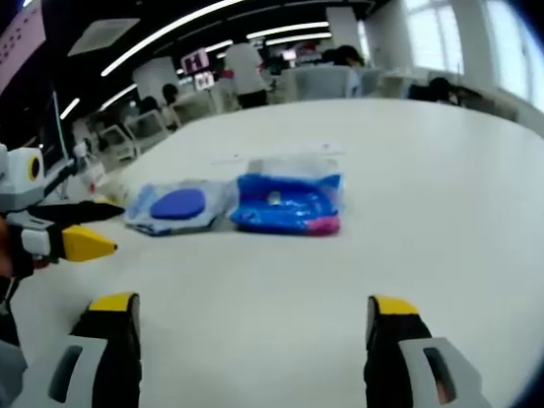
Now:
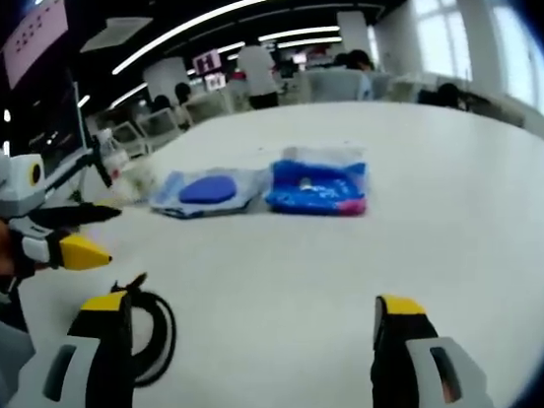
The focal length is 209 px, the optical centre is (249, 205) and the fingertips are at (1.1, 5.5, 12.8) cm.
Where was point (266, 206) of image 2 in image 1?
[232, 225]
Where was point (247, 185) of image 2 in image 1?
[215, 200]
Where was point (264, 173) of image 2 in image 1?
[231, 188]
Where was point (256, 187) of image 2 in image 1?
[223, 203]
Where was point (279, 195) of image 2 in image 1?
[245, 212]
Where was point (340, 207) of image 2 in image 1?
[310, 226]
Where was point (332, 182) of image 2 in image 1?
[304, 196]
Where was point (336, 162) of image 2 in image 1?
[308, 174]
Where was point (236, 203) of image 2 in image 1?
[202, 220]
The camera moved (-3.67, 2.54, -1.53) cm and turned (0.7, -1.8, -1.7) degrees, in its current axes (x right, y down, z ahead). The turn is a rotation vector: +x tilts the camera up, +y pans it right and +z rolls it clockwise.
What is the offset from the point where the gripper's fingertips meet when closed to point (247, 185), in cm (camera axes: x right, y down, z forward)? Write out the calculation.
Match in image 1: (215, 200)
Lens distortion: small
Corrected for the turn = (215, 200) rotated by (-0.7, 1.8, 1.7) degrees = (222, 202)
Disparity in x = 222 − 247 = -25 px
Pixels from centre = 222 − 249 = -27 px
Depth = (focal length × move right − pixels from centre × move ahead) ÷ disparity = (209 × (-3.67) − (-27) × (-1.53)) ÷ (-25) = (-767.03 − 41.31) ÷ (-25) = -808.34 ÷ (-25) = 32.3 cm
Right of the camera = (x − centre x) × depth ÷ focal length = (247 − 249) × 32.3 ÷ 209 = -0.3 cm
Down from the camera = (y − centre y) × depth ÷ focal length = (185 − 205) × 32.3 ÷ 209 = -3.1 cm
Offset = (right, down, depth) − fingertips = (-0.3, -3.1, 32.3) − (1.1, 5.5, 12.8) = (-1.4, -8.6, 19.5) cm
Between the fingers? no
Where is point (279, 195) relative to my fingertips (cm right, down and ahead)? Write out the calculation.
Match in image 1: (245, 212)
Lens distortion: small
Corrected for the turn = (245, 212) rotated by (-0.7, 1.8, 1.7) degrees = (251, 215)
Disparity in x = 251 − 279 = -28 px
Pixels from centre = 251 − 249 = 2 px
Depth = (focal length × move right − pixels from centre × move ahead) ÷ disparity = (209 × (-3.67) − 2 × (-1.53)) ÷ (-28) = (-767.03 − (-3.06)) ÷ (-28) = -763.97 ÷ (-28) = 27.3 cm
Right of the camera = (x − centre x) × depth ÷ focal length = (279 − 249) × 27.3 ÷ 209 = 3.9 cm
Down from the camera = (y − centre y) × depth ÷ focal length = (195 − 205) × 27.3 ÷ 209 = -1.3 cm
Offset = (right, down, depth) − fingertips = (3.9, -1.3, 27.3) − (1.1, 5.5, 12.8) = (2.8, -6.8, 14.5) cm
Between the fingers? no
